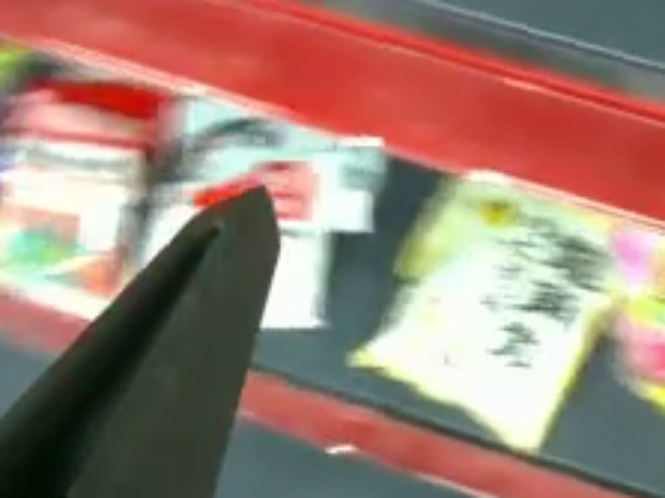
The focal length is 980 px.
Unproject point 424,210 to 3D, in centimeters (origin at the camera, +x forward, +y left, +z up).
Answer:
(72.7, -6.9, 2.8)

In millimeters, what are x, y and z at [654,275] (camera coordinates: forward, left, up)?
(536, -183, -16)

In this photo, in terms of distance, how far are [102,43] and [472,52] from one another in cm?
12.3

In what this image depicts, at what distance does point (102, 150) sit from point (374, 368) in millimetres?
254

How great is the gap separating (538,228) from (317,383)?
18.6cm

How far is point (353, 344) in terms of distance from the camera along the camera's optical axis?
0.692 metres

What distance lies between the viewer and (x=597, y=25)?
0.850 feet

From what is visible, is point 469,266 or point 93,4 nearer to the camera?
point 93,4

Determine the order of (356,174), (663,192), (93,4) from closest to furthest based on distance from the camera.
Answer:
(663,192) → (93,4) → (356,174)

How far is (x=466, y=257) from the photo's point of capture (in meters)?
0.674

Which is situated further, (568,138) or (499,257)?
(499,257)

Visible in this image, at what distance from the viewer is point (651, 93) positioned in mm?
247

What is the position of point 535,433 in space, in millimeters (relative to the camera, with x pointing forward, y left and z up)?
(626, -132, -122)

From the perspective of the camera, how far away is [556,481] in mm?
628

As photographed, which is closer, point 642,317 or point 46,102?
point 642,317

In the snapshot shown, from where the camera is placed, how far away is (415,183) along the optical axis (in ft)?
2.429

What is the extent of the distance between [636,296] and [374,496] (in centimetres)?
56.4

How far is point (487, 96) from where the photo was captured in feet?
0.888

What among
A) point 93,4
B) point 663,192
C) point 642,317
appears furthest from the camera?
point 642,317

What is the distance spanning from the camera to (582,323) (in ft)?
2.100

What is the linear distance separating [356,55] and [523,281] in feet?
1.322

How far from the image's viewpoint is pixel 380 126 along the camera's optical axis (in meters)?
0.294

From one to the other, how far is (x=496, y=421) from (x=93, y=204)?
13.00 inches
